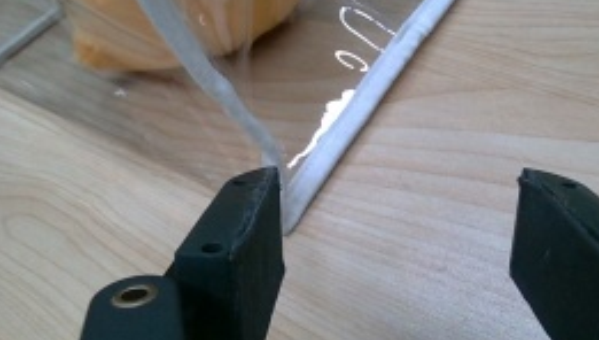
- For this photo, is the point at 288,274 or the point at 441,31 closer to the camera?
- The point at 288,274, it seems.
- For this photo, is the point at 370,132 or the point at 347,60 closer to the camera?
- The point at 370,132, it seems.
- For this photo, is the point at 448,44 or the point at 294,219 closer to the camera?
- The point at 294,219, it seems.
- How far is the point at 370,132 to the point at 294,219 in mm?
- Straight line: 46 millimeters.
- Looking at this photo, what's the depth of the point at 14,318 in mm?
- Its depth is about 189 millimeters.
